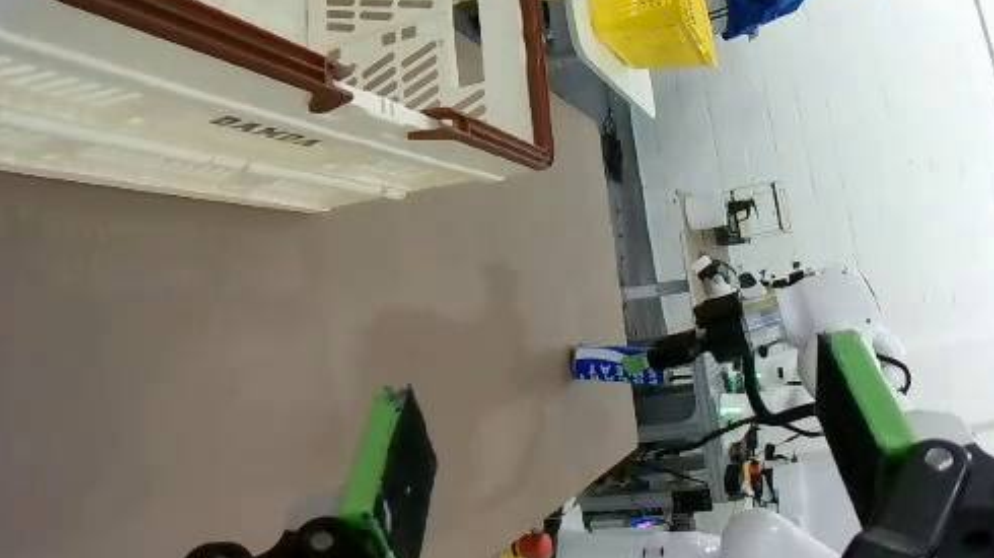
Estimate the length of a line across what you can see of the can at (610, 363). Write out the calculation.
Real size ≈ 10.3 cm
Edges: (572, 361), (647, 366)
Apparent size = √((647 − 572)² + (366 − 361)²) = 75 px
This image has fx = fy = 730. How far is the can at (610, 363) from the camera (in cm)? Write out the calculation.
Distance = focal length × real size ÷ apparent size = 730 × 10.3 ÷ 75 = 100.3 cm
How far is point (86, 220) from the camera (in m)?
0.343
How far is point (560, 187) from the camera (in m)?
1.097
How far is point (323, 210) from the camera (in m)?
0.547
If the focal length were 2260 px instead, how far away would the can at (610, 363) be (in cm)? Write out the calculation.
Distance = focal length × real size ÷ apparent size = 2260 × 10.3 ÷ 75 = 310.4 cm
